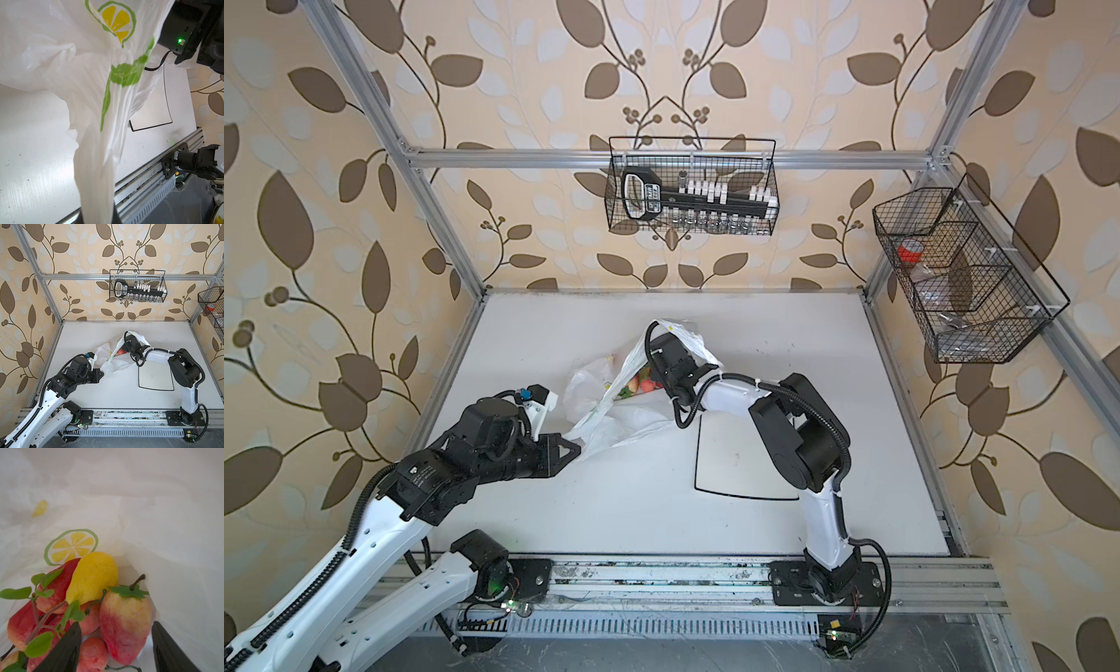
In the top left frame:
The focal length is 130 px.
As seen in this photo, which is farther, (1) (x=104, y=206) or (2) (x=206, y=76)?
(2) (x=206, y=76)

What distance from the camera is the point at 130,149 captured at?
0.367 m

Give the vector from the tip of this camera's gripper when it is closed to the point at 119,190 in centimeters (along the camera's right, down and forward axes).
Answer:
(2.7, 14.2, 23.5)

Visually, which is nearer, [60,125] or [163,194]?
[60,125]

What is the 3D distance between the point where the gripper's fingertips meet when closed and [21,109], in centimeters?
19.4

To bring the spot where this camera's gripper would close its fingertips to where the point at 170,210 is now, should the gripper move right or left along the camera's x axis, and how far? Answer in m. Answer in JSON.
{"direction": "right", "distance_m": 0.209}

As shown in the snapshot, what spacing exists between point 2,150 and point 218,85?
0.836 metres

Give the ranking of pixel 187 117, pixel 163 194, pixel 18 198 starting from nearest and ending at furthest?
1. pixel 18 198
2. pixel 163 194
3. pixel 187 117

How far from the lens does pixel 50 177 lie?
0.737 ft

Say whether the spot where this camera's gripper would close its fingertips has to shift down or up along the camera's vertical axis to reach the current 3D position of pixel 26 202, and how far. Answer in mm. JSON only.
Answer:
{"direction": "down", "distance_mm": 94}

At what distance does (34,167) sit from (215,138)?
811mm

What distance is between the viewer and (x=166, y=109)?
1.670 ft

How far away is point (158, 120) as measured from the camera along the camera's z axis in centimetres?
46.7

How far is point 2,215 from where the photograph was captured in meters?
0.175

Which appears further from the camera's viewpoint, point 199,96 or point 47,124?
point 199,96

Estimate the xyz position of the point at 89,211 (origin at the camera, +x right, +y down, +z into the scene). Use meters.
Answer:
(-0.012, 0.048, 0.063)

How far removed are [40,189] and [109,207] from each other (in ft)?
0.700

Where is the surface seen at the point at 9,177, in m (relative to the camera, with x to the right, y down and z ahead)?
(-0.167, 0.101, 0.186)

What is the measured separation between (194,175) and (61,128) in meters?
0.623

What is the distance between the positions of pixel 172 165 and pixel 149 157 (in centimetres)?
12.9

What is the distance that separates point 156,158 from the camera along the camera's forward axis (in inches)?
17.35

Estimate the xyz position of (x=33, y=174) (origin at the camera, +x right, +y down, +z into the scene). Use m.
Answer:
(-0.140, 0.103, 0.208)

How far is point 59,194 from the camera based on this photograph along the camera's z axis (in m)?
0.233

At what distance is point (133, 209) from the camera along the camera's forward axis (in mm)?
348

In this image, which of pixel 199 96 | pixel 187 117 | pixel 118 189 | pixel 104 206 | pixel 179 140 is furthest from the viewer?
pixel 199 96

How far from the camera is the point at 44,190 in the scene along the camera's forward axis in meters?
0.216

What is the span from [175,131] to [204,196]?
35.8 centimetres
